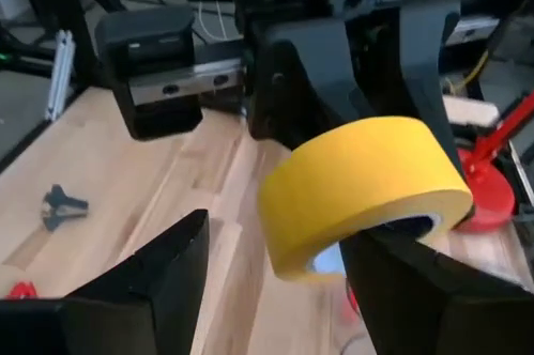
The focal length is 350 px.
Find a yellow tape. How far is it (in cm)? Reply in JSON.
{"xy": [371, 174], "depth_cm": 8.6}
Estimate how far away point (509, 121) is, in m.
0.433
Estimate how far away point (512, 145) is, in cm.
56.7
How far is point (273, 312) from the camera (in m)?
0.383
